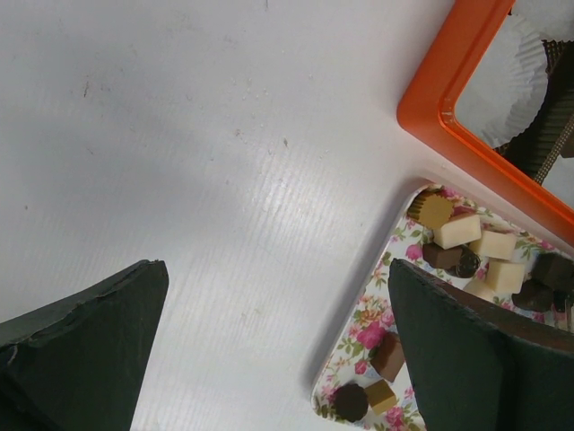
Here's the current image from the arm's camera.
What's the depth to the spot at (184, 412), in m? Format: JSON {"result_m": 0.303}
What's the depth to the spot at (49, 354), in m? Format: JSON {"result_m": 0.075}
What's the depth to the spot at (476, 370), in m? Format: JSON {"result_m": 0.083}
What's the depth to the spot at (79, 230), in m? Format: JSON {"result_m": 0.255}
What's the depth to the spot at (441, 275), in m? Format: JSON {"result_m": 0.337}
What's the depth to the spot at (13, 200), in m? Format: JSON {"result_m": 0.240}
